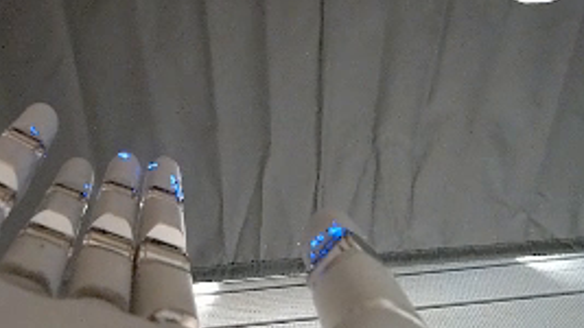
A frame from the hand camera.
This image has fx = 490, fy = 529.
The spot at (154, 95) sits 720 mm from the camera.
Depth-wise, of the spot at (480, 55) and the spot at (530, 254), the nearer is the spot at (480, 55).
The spot at (193, 106) and the spot at (44, 7) differ in depth, and the closer of them is the spot at (44, 7).
The spot at (565, 156) has a depth from the camera of 925 mm.
The estimated depth of the spot at (366, 44) from the camera is 777 mm.
